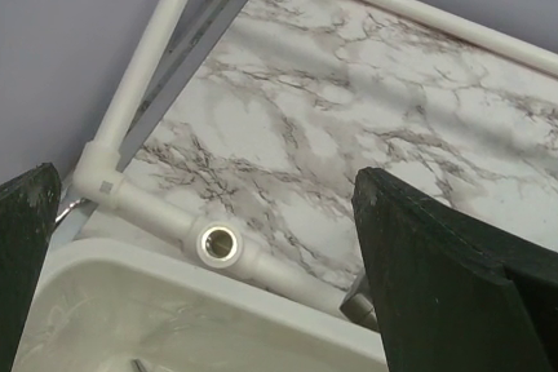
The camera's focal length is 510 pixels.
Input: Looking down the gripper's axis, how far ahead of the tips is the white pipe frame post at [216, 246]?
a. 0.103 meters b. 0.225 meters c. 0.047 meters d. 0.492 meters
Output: a
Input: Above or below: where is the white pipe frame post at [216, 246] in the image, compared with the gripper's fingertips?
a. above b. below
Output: b
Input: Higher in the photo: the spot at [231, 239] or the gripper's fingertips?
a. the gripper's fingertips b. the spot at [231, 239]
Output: a
